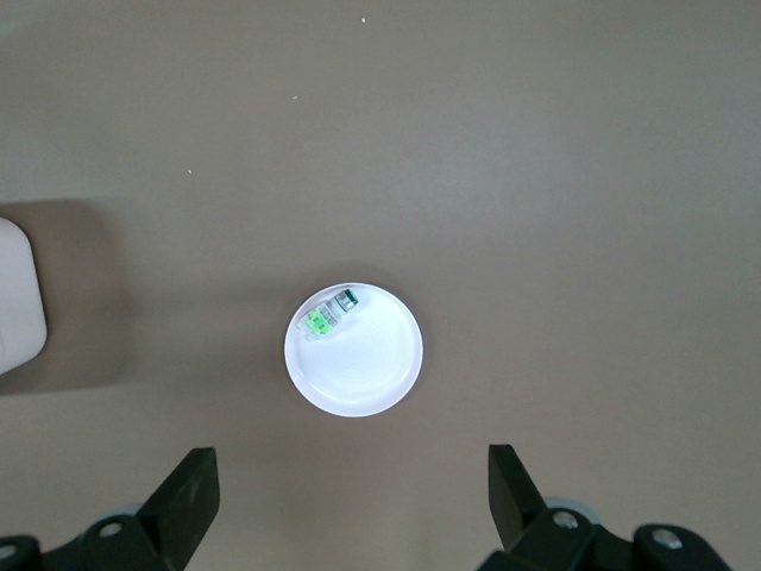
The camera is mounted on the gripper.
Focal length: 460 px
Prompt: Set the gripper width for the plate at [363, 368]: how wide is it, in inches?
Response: 7.3 in

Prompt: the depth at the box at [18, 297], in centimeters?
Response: 56.3 cm

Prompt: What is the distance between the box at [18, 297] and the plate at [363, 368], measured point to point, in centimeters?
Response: 44.0 cm

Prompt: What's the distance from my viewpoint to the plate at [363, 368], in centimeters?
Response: 63.4 cm

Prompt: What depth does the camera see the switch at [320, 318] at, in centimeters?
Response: 59.7 cm

